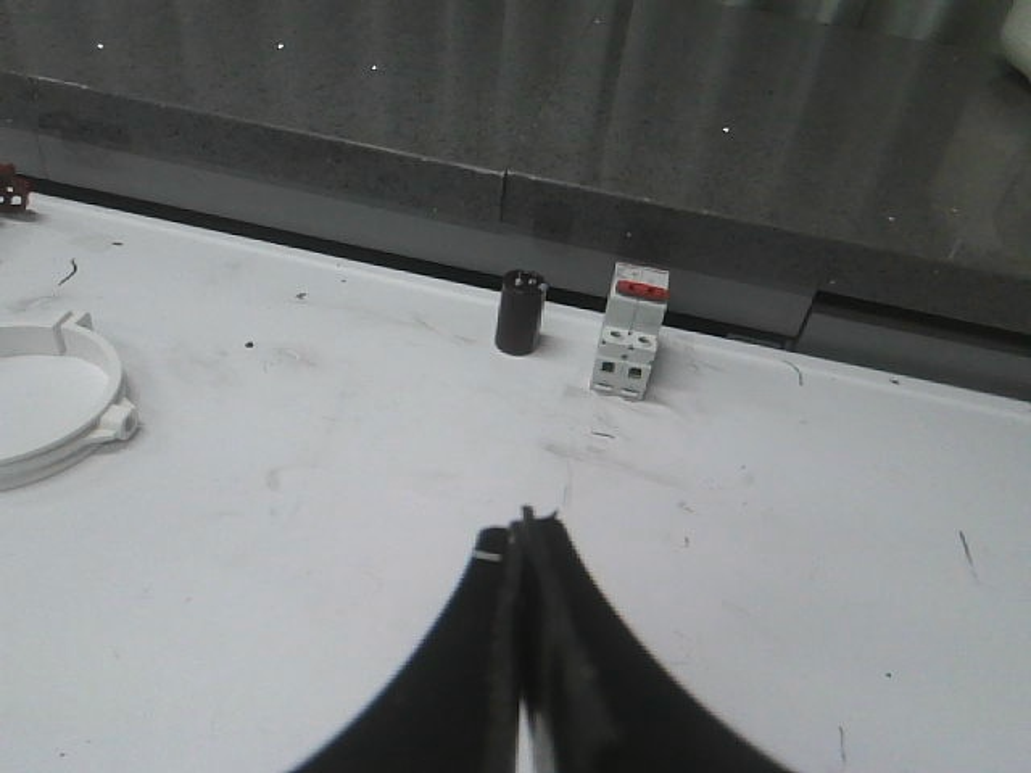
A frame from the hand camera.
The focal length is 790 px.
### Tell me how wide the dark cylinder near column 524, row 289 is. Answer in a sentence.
To fit around the dark cylinder near column 524, row 289, the fingers should spread 28 mm.

